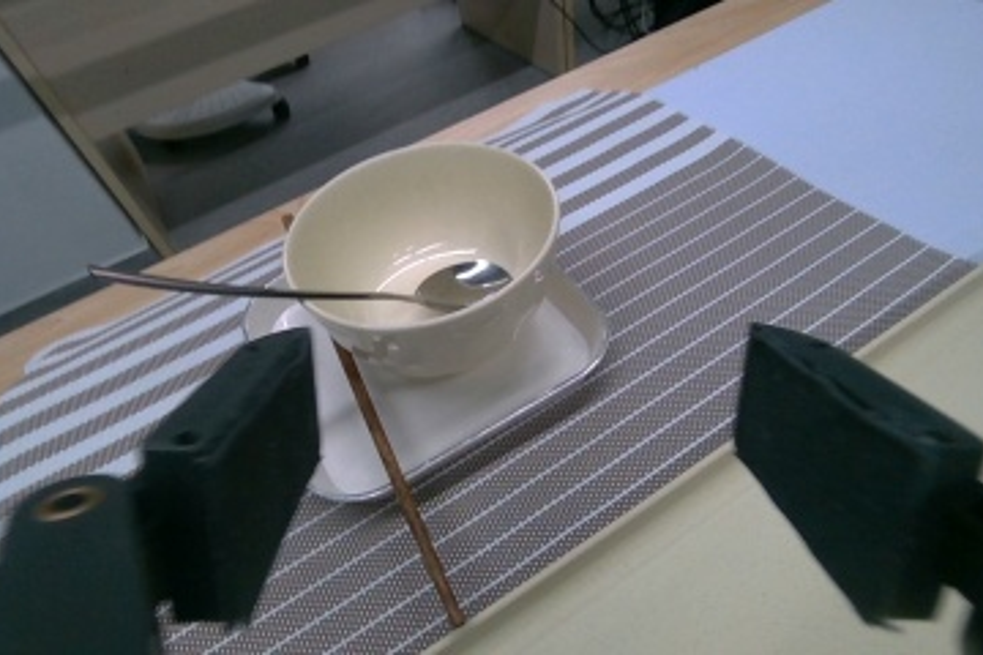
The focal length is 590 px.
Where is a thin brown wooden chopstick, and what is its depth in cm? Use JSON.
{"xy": [432, 563], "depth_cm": 21.0}
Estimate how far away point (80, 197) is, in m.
1.215
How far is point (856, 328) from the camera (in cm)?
26.5
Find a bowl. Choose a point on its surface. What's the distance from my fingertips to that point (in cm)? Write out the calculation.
Where the fingertips would meet: pixel (519, 366), depth ≈ 11.4 cm
Bowl: pixel (435, 206), depth ≈ 30.5 cm
Ahead = object depth - fingertip depth = 30.5 - 11.4 = 19.1 cm
Right of the fingertips ≈ -2.7 cm
Down from the fingertips ≈ -7.0 cm
Distance = √(ahead² + right² + down²) = √(19.1² + (-2.7)² + (-7.0)²) = 20.5 cm
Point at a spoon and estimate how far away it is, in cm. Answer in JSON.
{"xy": [468, 279], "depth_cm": 29.8}
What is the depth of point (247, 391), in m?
0.077
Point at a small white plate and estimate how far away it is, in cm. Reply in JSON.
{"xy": [443, 413], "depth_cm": 27.0}
